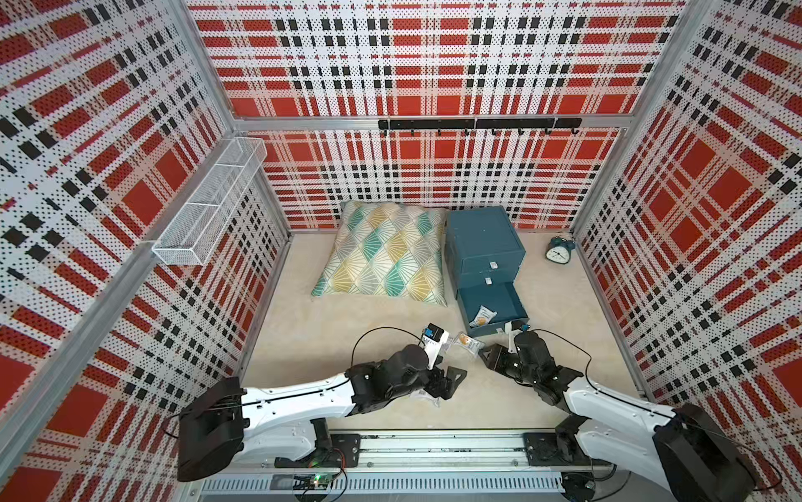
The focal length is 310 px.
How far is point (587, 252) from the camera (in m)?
1.225
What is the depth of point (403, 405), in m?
0.824
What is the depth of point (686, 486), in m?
0.415
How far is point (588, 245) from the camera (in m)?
1.214
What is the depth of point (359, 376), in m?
0.581
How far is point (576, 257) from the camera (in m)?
1.154
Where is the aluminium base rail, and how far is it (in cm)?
(484, 466), 73.2 cm
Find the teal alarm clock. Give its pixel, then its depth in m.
(559, 249), 1.098 m
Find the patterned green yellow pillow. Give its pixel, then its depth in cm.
(383, 249), 96.2 cm
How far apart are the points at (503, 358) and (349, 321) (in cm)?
47.9
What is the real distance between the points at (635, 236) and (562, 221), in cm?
33.2
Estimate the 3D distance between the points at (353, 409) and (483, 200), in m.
0.904
